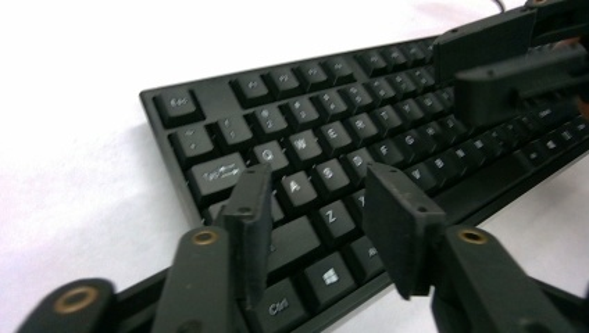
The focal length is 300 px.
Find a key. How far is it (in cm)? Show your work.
Position in the image: (213, 176)
Endpoints: (212, 160), (224, 197)
Span in pixels = sqrt((224 - 212)^2 + (197 - 160)^2) = 39 px
Physical span: about 1.7 cm
Distance from the camera = focal length * physical span / span in pixels = 300 * 1.7 / 39 = 13.1 cm
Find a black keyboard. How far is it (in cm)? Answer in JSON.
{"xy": [317, 115], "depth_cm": 15.7}
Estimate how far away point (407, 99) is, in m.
0.190
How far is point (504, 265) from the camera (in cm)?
5.7
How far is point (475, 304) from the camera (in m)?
0.051
